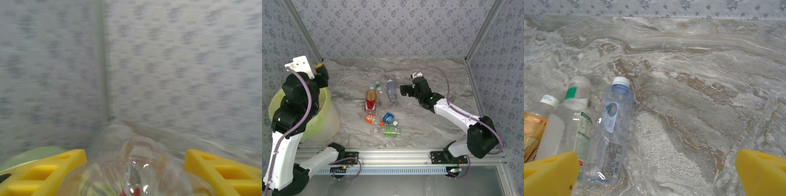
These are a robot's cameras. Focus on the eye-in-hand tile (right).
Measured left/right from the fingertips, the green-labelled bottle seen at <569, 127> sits 13 cm left.
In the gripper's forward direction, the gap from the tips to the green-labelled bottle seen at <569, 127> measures 13 cm.
